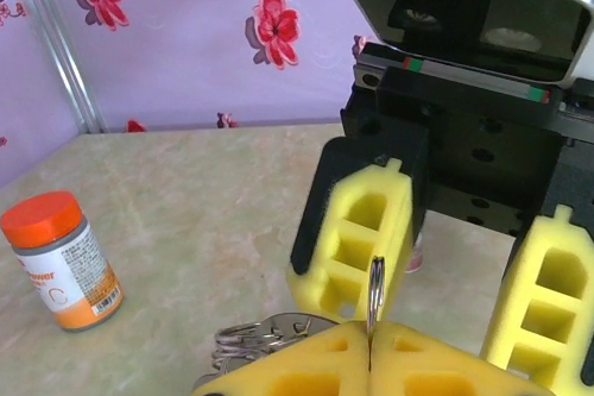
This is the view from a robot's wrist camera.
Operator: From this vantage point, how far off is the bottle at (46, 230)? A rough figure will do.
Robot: Close to 0.34 m.
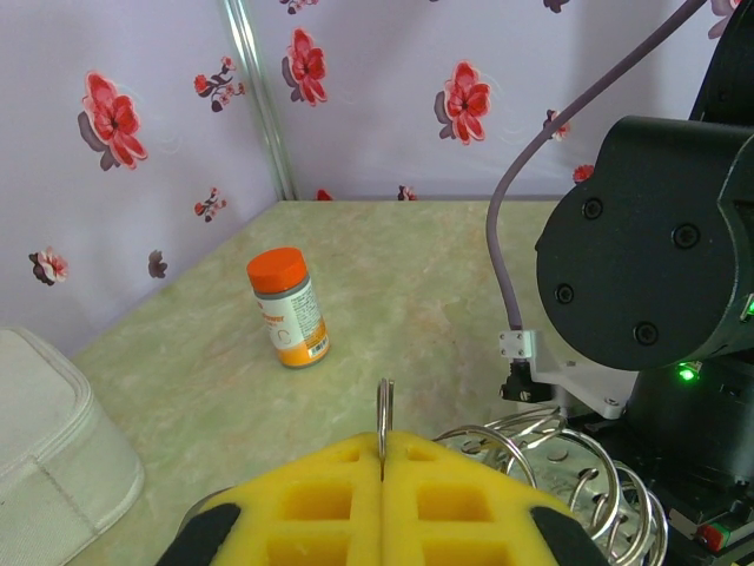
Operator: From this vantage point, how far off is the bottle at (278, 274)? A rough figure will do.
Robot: Close to 0.40 m.
